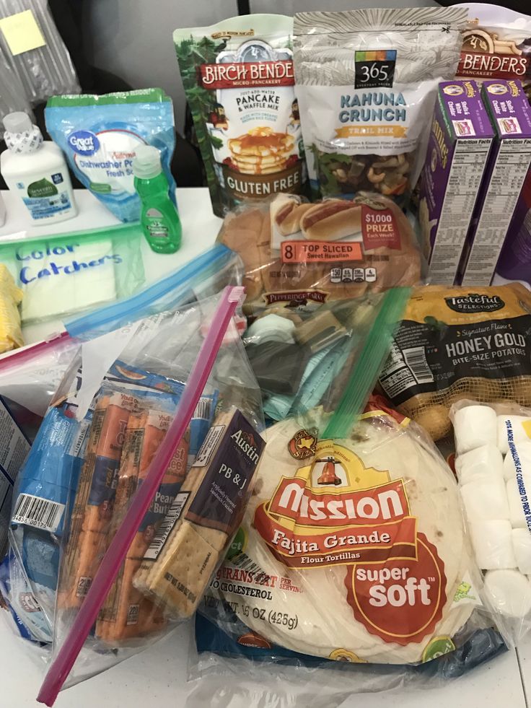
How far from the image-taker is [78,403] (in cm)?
52

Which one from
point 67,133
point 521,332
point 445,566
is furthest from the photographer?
point 67,133

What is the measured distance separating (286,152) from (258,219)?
0.42ft

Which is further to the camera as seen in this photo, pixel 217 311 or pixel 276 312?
pixel 276 312

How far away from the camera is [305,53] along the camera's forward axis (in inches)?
29.6

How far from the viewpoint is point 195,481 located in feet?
1.47

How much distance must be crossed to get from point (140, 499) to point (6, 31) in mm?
1097

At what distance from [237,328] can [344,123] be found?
0.37m

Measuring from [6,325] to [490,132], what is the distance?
655 mm

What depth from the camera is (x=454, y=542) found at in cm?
52

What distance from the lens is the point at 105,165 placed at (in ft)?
2.86

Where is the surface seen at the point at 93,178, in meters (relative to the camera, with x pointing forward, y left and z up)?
(0.90, 0.29, 0.29)

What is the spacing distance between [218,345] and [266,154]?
45 cm

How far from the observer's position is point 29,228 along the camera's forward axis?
96 cm

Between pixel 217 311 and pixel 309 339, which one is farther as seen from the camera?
pixel 309 339

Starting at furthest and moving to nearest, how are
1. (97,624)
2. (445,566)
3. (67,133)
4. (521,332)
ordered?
(67,133) > (521,332) > (445,566) > (97,624)

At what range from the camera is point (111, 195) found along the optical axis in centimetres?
91

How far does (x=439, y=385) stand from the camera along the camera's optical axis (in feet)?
2.07

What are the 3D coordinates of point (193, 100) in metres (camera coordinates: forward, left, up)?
(0.82, 0.11, 0.39)

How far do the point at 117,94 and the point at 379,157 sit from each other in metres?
0.44

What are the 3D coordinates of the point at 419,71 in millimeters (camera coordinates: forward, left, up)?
(745, -215, 394)

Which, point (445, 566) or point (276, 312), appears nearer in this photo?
point (445, 566)

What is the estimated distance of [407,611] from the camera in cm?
50
